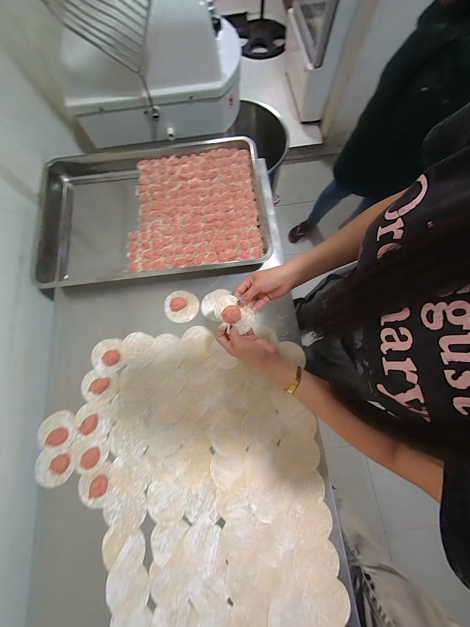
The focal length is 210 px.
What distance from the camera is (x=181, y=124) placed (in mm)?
682

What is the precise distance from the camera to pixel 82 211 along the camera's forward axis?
25.60 inches

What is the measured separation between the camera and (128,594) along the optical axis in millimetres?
385

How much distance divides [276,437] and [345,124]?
1952mm

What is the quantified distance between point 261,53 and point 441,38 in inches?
82.41

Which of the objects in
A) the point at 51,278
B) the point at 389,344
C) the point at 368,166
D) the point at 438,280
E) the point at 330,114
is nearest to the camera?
the point at 438,280

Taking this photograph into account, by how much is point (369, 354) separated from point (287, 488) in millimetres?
381

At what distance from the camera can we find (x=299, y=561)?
0.390 meters

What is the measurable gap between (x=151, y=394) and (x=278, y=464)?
313 mm

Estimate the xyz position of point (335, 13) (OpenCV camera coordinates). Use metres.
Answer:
(0.483, -1.444, 0.998)

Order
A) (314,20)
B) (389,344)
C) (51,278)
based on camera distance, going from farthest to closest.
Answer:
(314,20)
(51,278)
(389,344)

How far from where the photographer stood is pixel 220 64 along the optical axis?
0.626m

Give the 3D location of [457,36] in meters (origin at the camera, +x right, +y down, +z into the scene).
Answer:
(0.530, -0.660, 0.494)

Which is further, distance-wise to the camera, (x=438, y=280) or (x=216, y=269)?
(x=216, y=269)

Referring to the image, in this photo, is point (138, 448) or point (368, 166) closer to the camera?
point (138, 448)

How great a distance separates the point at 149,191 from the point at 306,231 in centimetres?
115.9

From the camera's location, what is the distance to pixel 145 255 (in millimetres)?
528

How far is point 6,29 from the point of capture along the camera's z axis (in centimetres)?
58.6

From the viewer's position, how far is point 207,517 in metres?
0.417

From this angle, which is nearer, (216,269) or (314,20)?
(216,269)

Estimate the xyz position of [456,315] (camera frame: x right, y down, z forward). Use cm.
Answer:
(16.4, 0.1, 15.3)

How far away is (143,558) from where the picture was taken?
0.400 metres

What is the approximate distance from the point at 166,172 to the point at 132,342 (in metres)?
0.482
